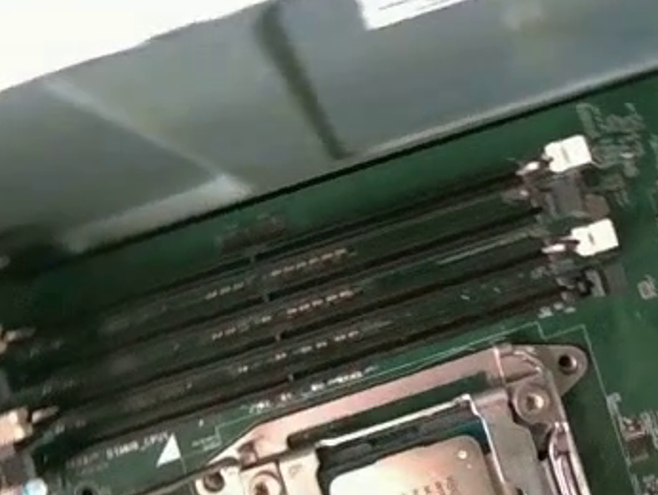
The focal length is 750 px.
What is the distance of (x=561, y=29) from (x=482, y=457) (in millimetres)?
104

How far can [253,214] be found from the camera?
19.3 centimetres

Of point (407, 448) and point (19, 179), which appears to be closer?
point (19, 179)

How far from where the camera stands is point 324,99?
0.398ft

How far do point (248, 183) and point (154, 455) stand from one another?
0.07 m

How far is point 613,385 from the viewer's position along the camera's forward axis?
0.604 feet

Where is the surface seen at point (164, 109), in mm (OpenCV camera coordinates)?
(-21, -18, 101)

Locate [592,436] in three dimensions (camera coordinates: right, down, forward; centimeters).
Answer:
(6.7, 4.8, 18.4)

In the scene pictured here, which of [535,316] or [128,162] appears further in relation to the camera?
[535,316]

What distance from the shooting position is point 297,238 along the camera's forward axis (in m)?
0.19

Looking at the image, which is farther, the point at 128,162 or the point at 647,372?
the point at 647,372

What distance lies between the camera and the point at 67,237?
19.1cm

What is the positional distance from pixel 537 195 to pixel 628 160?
0.03m

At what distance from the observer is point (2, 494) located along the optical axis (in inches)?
7.73

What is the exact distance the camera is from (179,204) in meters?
0.19

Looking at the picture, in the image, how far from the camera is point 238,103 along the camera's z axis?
0.10 meters

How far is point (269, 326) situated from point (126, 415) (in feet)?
0.14

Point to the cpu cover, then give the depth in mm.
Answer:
(537,444), 181 mm
